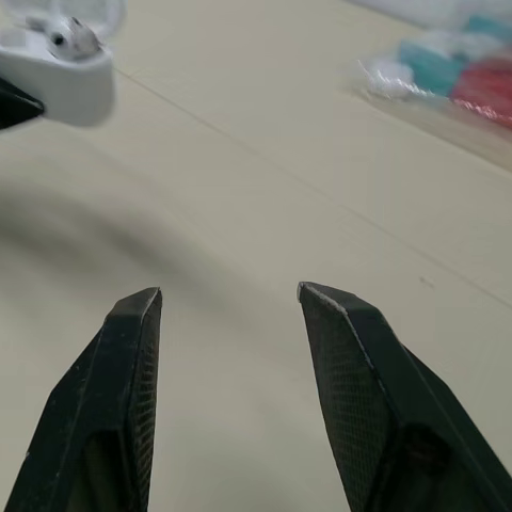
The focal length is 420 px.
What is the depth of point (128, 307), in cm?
8.0
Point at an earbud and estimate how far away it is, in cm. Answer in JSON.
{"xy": [72, 40], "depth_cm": 15.2}
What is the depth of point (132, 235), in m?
0.28
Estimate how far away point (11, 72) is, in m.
0.16
